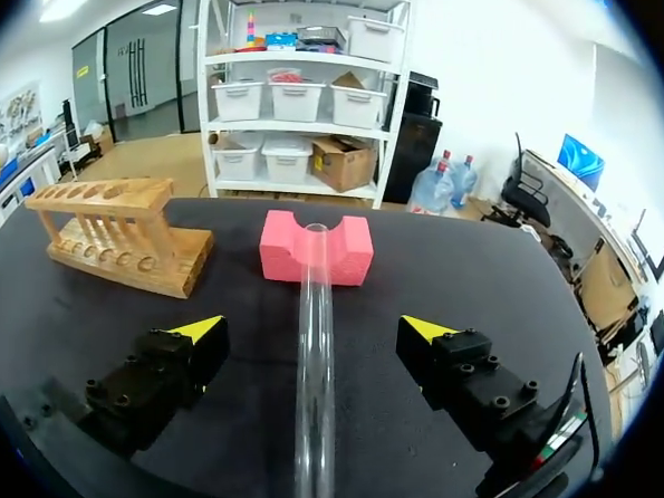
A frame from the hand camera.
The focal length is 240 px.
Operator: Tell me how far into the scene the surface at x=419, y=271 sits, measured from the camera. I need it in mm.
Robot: About 212 millimetres
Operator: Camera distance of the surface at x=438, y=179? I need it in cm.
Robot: About 131.3 centimetres
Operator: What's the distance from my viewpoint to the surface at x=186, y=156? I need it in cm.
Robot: About 203.5 centimetres
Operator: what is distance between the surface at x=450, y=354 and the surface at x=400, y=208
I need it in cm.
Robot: About 174.0 centimetres
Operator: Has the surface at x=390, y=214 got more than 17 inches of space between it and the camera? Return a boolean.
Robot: False
